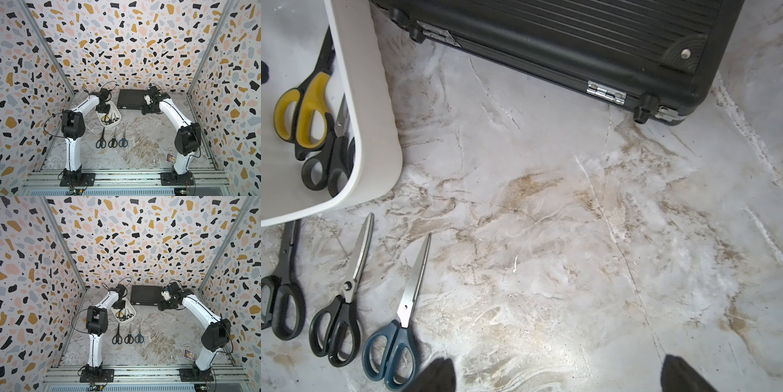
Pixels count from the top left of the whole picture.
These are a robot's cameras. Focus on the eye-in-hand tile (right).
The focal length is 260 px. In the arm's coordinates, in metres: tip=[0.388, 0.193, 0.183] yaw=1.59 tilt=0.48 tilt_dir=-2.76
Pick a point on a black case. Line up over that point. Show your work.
Black case: at (554, 27)
Where the gripper would land: (590, 273)
Gap right in the image ≈ -0.024 m
Gap up in the image ≈ 0.183 m
Image right, in the arm's axes = (cos(yaw), sin(yaw)) = (cos(1.59), sin(1.59)) = (-0.019, 1.000)
Image up, in the arm's axes = (-sin(yaw), cos(yaw)) = (-1.000, -0.019)
Move = gap right * image right + gap up * image up = -0.024 * (-0.019, 1.000) + 0.183 * (-1.000, -0.019) = (-0.183, -0.027) m
Goal = tip + move = (0.388, 0.193) + (-0.183, -0.027) = (0.205, 0.166) m
Distance to move = sqrt((-0.183)^2 + (-0.027)^2) = 0.185 m
Lined up before the move (within 0.02 m)? 0.185 >= 0.02, so no
